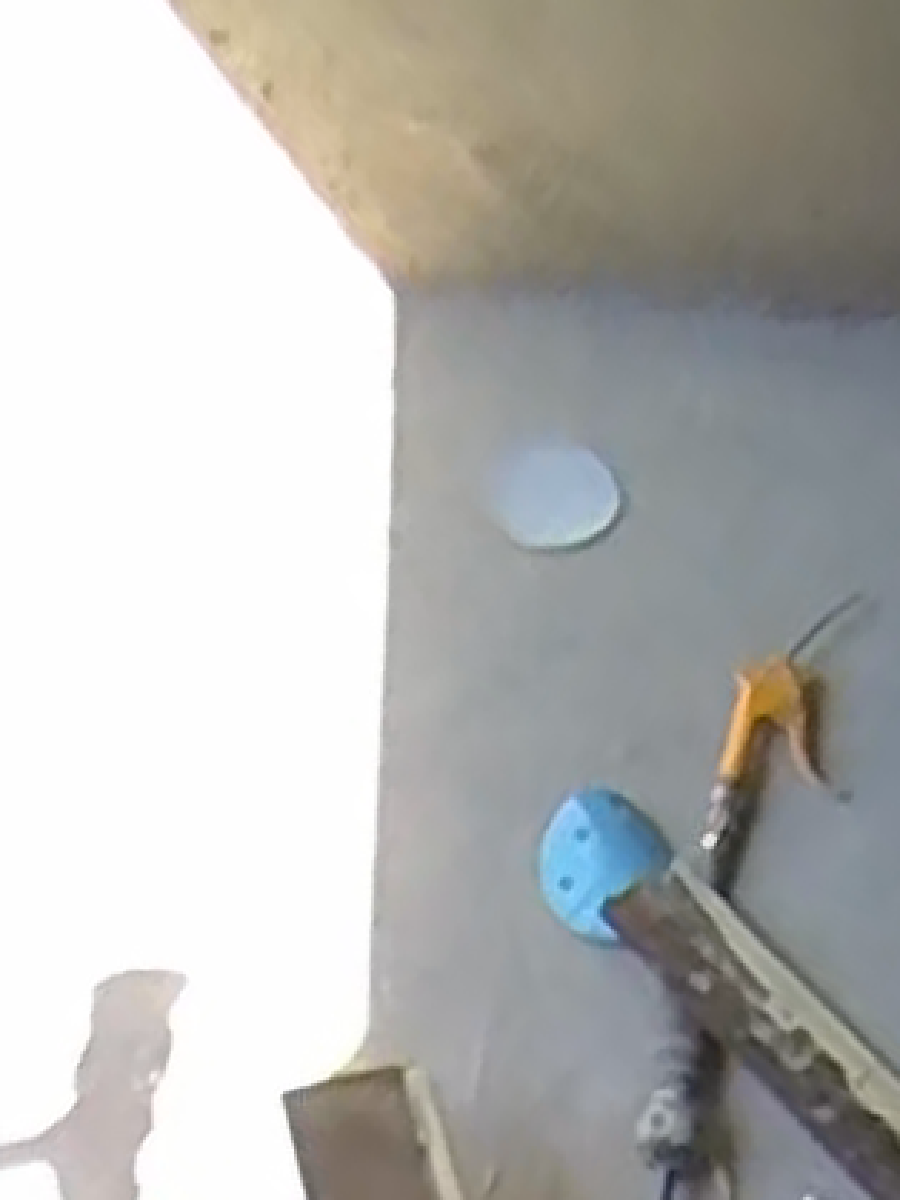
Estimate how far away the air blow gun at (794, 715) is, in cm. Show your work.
Opposite edges: (857, 593), (706, 865)
Real span ≈ 24.7 cm
Span in the image = √((857 − 706)² + (865 − 593)²) = 311 px
Focal length ≈ 2180 px
Distance = focal length × real span / span in the image = 2180 × 24.7 / 311 = 173.1 cm
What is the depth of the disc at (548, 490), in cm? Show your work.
Opposite edges: (487, 496), (624, 497)
Real span ≈ 11.5 cm
Span in the image = √((624 − 487)² + (497 − 496)²) = 137 px
Distance = focal length × real span / span in the image = 2180 × 11.5 / 137 = 183.0 cm
